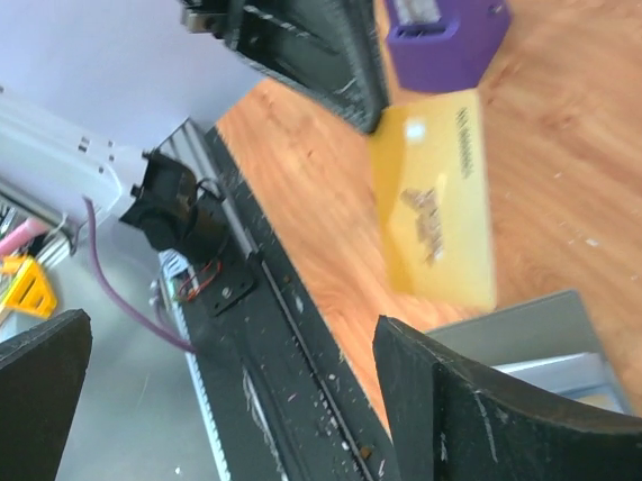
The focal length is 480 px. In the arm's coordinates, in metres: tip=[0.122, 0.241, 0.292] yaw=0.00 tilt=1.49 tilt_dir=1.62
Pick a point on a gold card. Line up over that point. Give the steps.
Gold card: pixel (427, 152)
Going straight down, the gripper lands at: (472, 474)
Gap right in the image ≈ 0.064 m, ignoring height (the point only appears left of the landing spot because of the viewpoint)
Gap up in the image ≈ 0.073 m
Image right, in the arm's axes = (cos(yaw), sin(yaw)) = (cos(0.00), sin(0.00)) = (1.000, 0.000)
Image up, in the arm's axes = (-sin(yaw), cos(yaw)) = (0.000, 1.000)
Move = gap right · image right + gap up · image up = 0.064 · (1.000, 0.000) + 0.073 · (0.000, 1.000) = (0.064, 0.073) m
Target = tip + move = (0.122, 0.241) + (0.064, 0.073) = (0.186, 0.314) m
Length of the move = √(0.064² + 0.073²) = 0.097 m
Lined up to begin with (within 0.02 m)? 0.097 ≥ 0.02, so no
